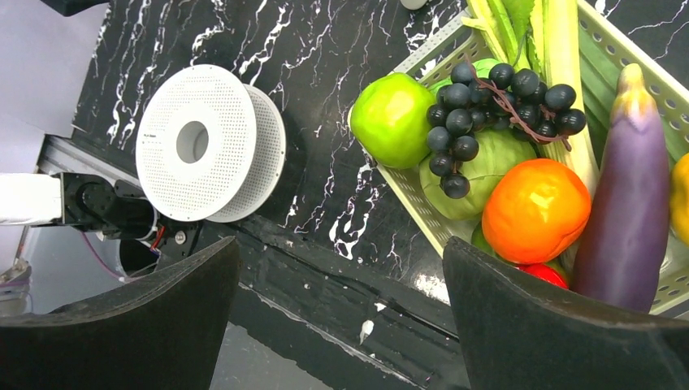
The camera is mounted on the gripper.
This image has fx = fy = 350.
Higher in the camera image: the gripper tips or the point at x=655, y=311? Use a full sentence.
The gripper tips are higher in the camera image.
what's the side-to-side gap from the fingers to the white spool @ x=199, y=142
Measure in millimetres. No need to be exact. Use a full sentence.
Lining my fingers up with the white spool @ x=199, y=142 takes a sideways move of 187 mm to the left.
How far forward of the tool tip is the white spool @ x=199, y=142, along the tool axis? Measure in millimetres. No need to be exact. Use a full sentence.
Measured along the approach axis, the fingertips are short of the white spool @ x=199, y=142 by 276 mm.
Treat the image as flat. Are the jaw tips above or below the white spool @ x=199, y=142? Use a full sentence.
In the image, the jaw tips are below the white spool @ x=199, y=142.
